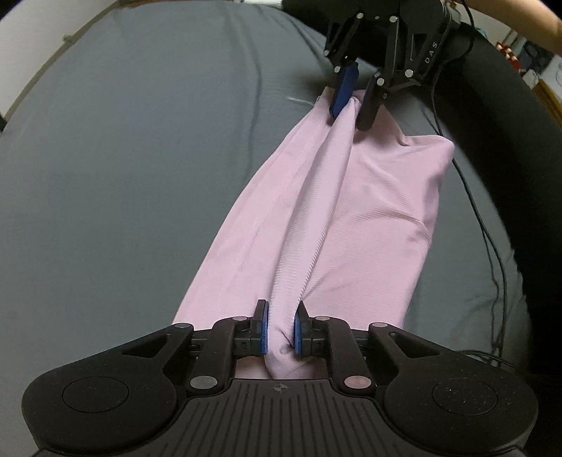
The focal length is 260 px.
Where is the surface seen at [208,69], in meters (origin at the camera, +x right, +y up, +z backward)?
(-0.110, 0.266, -0.321)

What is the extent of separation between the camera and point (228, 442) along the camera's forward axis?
0.04 meters

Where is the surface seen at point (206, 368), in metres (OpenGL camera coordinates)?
(-0.021, -0.035, -0.066)

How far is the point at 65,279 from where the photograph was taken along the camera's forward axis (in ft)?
0.74

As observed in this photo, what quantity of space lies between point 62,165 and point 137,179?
144 millimetres

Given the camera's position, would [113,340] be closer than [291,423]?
No

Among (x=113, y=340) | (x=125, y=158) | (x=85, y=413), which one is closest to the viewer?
(x=85, y=413)

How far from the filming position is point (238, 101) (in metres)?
0.30

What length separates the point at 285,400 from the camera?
5.6 cm

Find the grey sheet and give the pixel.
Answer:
[123,158]

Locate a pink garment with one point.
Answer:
(351,218)

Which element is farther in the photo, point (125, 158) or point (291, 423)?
point (125, 158)

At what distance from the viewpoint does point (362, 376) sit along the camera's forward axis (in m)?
0.06

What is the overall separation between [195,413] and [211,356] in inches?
0.91

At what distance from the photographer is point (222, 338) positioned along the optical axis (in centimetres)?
8.5

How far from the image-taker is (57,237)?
9.28 inches

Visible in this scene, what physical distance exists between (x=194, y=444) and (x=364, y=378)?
0.05m

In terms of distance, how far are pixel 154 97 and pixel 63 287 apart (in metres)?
0.28

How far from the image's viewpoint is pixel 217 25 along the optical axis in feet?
1.19
